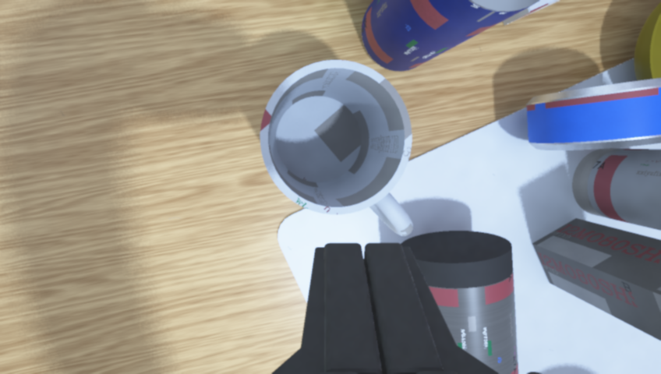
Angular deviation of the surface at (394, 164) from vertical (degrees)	1
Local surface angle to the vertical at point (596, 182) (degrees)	0
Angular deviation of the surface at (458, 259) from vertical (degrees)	1
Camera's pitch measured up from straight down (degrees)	10
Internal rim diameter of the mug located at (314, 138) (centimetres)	6.5
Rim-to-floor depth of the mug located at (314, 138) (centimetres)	8.3
